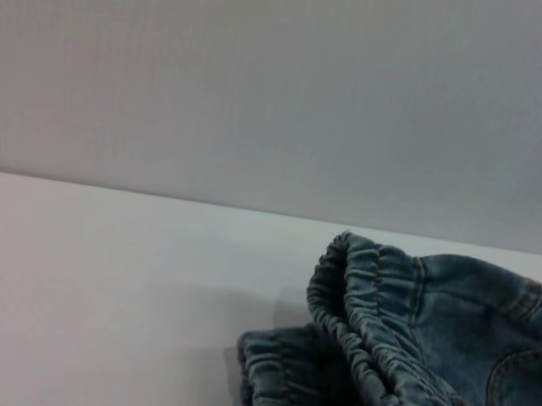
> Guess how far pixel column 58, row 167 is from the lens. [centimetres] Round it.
32
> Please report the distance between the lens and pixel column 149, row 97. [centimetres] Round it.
30
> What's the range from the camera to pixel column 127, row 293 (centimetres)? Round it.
27
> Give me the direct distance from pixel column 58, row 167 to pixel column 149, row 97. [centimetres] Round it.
8
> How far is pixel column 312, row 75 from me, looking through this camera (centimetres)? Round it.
30
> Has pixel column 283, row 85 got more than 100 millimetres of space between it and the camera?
yes
